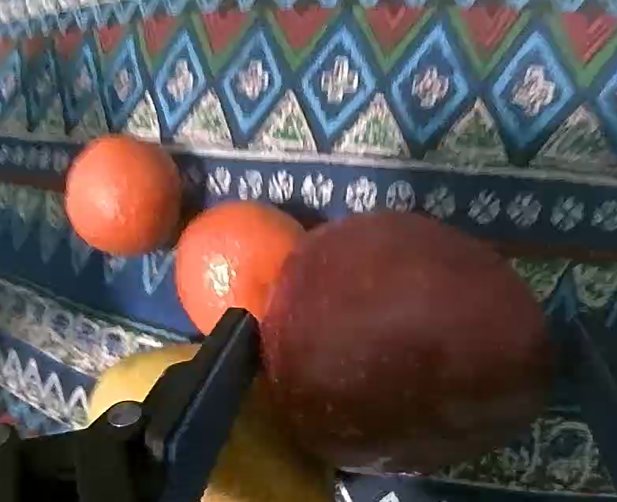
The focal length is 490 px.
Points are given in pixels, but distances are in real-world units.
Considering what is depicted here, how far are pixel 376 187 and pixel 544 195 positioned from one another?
0.057m

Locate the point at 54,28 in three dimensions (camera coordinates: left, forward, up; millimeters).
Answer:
(153, 232, 118)

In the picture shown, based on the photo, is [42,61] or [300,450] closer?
[300,450]

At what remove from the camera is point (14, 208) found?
235 millimetres

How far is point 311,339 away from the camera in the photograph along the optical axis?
9.9cm

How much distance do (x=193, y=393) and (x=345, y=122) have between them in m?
0.117

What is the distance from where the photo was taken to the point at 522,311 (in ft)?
0.306

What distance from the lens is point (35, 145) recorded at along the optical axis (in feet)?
0.773

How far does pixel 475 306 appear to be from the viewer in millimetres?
91

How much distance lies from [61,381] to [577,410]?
216 millimetres

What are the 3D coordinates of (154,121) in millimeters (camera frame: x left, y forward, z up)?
(71, 206, 55)

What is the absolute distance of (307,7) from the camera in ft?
0.566

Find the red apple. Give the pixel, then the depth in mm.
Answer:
(406,394), 92 mm

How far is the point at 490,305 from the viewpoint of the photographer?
91 millimetres

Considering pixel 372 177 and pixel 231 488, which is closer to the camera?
pixel 231 488

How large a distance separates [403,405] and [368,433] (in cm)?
1.1

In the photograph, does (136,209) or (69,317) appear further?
(69,317)

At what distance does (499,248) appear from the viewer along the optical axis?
0.149 m

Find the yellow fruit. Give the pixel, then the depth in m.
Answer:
[264, 488], 0.114 m
